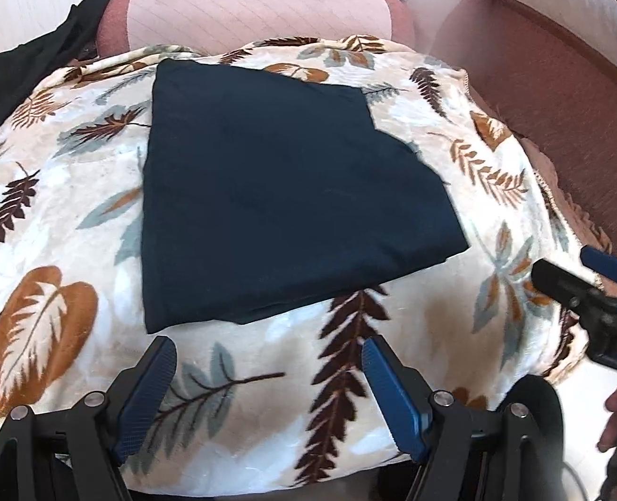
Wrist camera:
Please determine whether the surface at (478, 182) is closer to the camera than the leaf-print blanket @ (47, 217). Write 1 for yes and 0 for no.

0

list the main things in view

dark folded cloth, leaf-print blanket, gripper fingers, reddish-brown upholstery

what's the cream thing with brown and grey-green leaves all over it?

a blanket or fabric cover

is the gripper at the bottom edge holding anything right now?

no, nothing

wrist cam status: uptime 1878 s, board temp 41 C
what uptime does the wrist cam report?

1878 s

